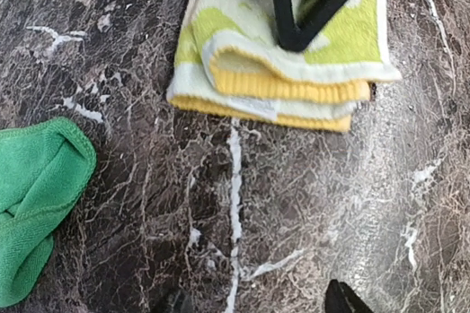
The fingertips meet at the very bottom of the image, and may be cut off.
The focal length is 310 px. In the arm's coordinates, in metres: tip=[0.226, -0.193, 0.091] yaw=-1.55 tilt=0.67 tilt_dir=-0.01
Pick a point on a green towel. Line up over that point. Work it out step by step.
Green towel: pixel (32, 171)
Spot straight below the gripper: (255, 262)
Offset right in the image: about -0.146 m
Offset up in the image: about 0.051 m
Image right, in the arm's axes = (cos(yaw), sin(yaw)) = (cos(-1.55), sin(-1.55)) = (0.021, -1.000)
Image up, in the arm's axes = (-sin(yaw), cos(yaw)) = (1.000, 0.021)
Move = offset right * image right + offset up * image up = -0.146 * (0.021, -1.000) + 0.051 * (1.000, 0.021) = (0.048, 0.147) m
Target = tip + move = (0.226, -0.193) + (0.048, 0.147) = (0.274, -0.046) m
Distance to move = sqrt(0.048^2 + 0.147^2) = 0.155 m
Already lined up (within 0.02 m)? 0.155 >= 0.02, so no
